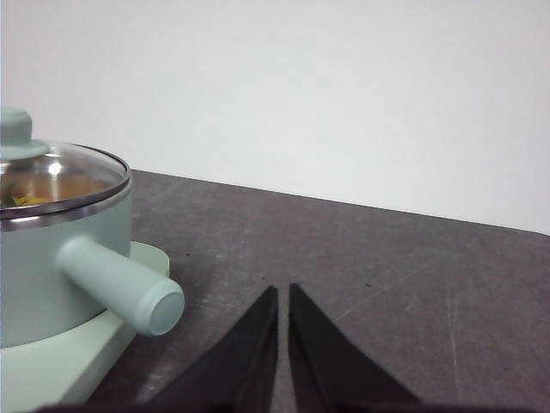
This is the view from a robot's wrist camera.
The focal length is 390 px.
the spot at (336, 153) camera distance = 71.9 centimetres.
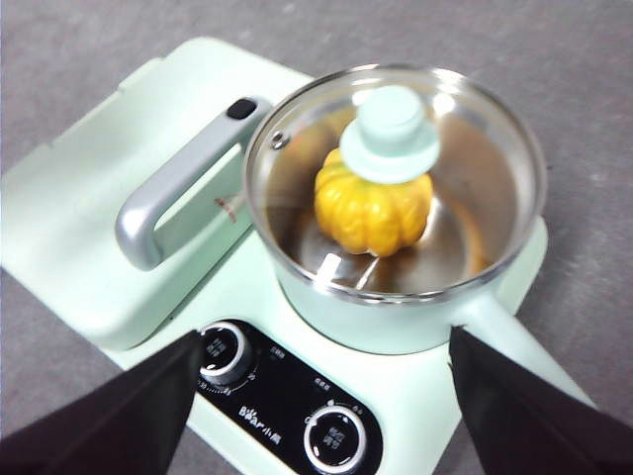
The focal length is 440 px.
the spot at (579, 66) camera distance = 47.5 centimetres.
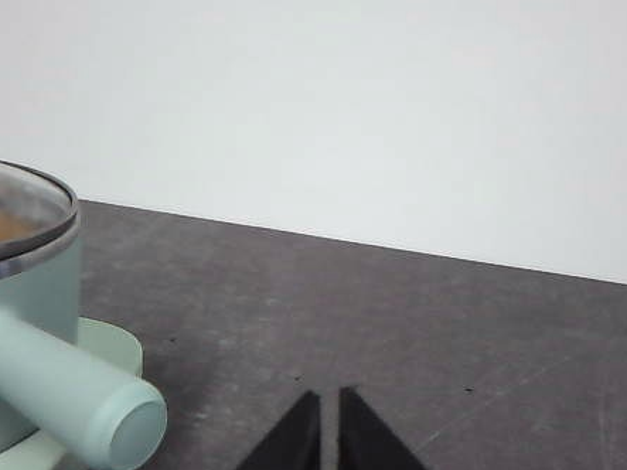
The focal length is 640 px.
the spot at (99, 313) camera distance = 51.6 centimetres.
